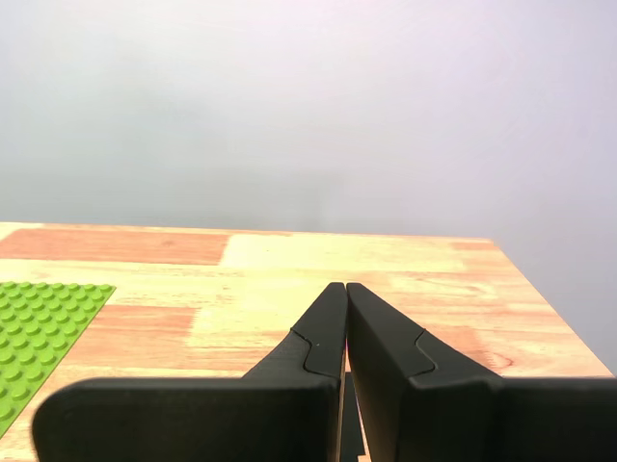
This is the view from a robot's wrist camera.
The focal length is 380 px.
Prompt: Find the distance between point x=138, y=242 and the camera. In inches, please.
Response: 19.2 inches

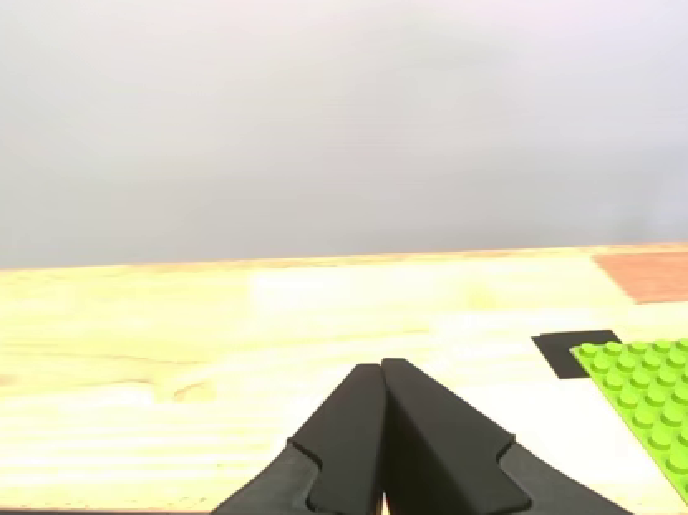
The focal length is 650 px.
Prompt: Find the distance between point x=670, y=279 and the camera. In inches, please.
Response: 19.5 inches

